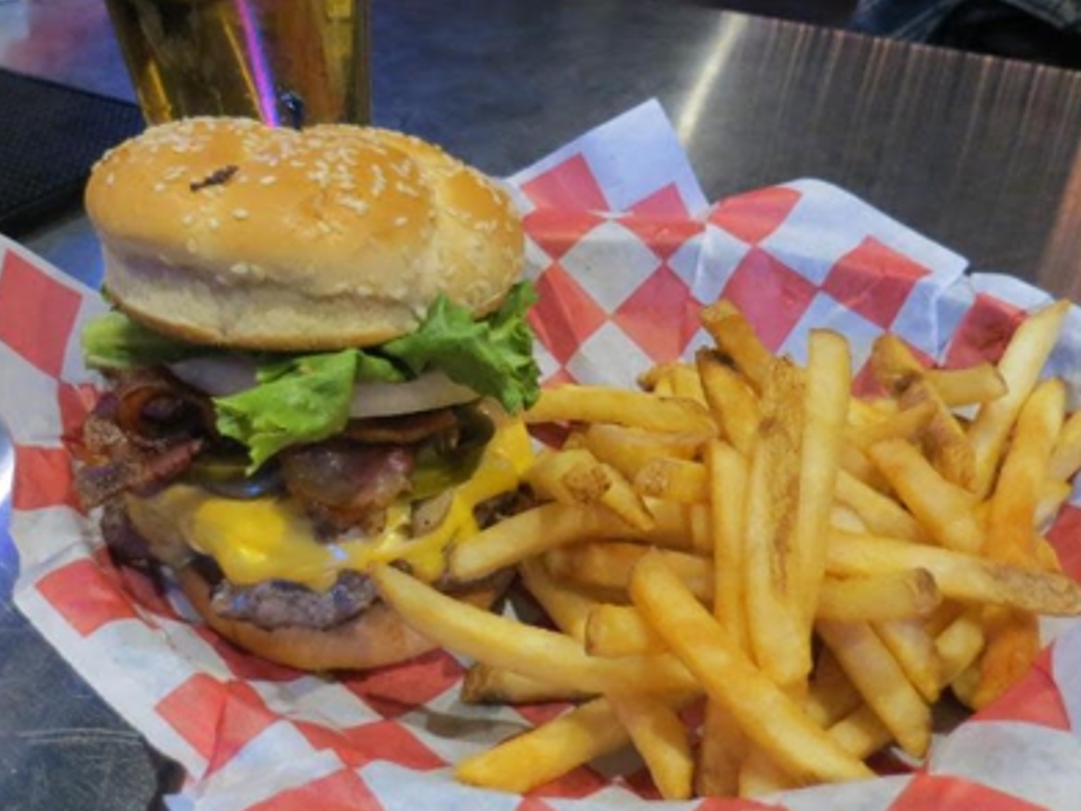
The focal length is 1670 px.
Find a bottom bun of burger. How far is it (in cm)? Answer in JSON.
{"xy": [335, 641], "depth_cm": 42.7}
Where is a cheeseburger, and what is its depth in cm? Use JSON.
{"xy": [304, 373], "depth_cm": 41.0}
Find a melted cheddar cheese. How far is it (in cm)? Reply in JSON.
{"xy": [299, 547], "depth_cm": 42.1}
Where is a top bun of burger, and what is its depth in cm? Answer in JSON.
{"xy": [296, 235], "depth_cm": 40.8}
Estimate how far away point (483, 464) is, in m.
0.450
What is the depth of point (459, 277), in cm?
43.5
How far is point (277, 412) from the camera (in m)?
0.399
